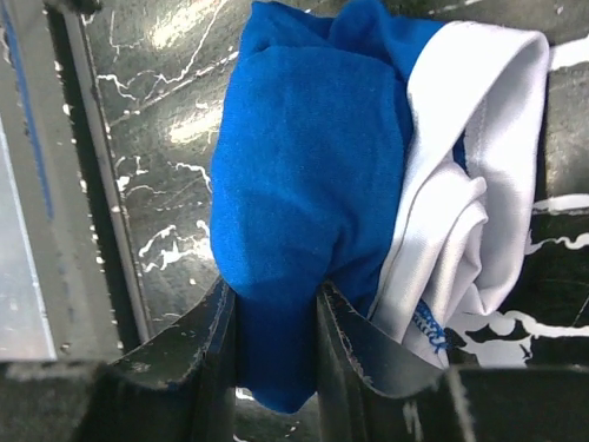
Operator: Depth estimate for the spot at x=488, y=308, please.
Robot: 4.9 in
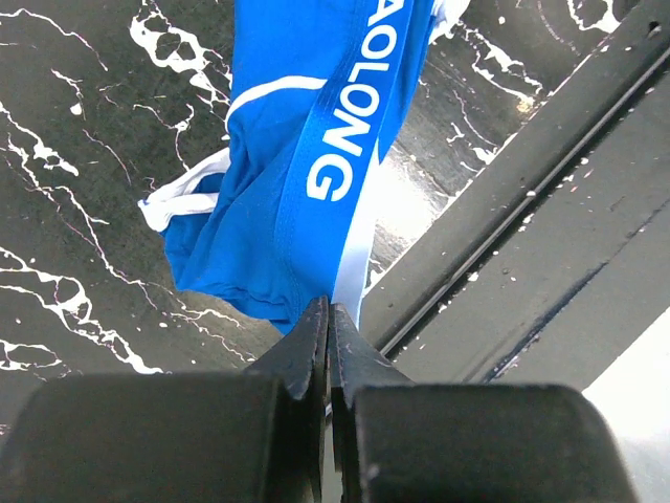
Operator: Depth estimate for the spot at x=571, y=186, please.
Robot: 10.1 in
